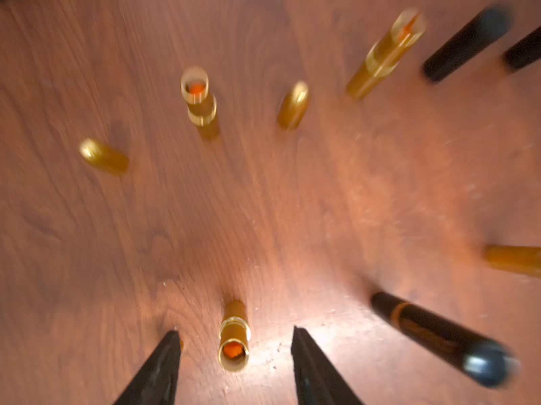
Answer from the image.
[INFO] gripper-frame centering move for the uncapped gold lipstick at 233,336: Left by 0.3 centimetres; down by 2.8 centimetres
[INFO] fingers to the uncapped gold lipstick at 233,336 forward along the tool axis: 2.1 centimetres
